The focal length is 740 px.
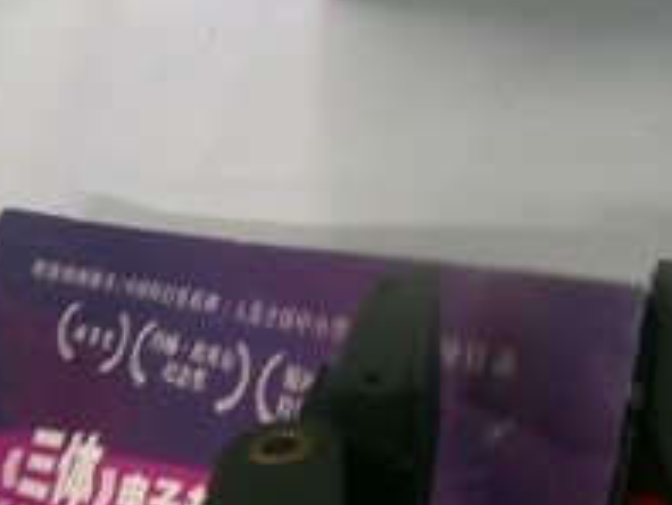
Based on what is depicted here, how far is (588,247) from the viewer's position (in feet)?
0.415

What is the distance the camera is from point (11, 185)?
0.891 ft

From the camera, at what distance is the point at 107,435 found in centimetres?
18.1

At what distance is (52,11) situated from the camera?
29.2cm

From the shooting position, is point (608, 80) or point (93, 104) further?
point (93, 104)

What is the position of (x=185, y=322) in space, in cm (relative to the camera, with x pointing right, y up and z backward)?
(-3.2, -1.6, -17.5)

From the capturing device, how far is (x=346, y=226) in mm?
166

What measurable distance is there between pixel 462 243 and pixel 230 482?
88 millimetres

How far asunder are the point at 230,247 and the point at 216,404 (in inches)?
1.38

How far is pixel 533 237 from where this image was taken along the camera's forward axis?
13.4 cm

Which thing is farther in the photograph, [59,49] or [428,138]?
[59,49]

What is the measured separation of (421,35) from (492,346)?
0.090m

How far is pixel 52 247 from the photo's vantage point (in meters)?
0.212

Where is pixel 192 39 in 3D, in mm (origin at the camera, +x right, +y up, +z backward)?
(-40, 62, -229)

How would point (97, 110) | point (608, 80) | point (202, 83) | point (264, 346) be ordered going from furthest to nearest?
point (97, 110)
point (202, 83)
point (264, 346)
point (608, 80)

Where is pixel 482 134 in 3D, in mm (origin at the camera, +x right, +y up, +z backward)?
(30, 24, -149)

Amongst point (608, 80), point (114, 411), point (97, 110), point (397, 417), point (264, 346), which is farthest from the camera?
point (97, 110)

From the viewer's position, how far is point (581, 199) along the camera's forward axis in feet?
0.426

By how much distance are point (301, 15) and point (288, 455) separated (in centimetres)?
15.2

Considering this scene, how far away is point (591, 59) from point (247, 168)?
3.62 inches

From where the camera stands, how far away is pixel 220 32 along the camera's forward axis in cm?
22.0

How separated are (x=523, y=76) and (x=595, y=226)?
0.123 ft

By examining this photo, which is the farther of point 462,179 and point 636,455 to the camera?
point 462,179
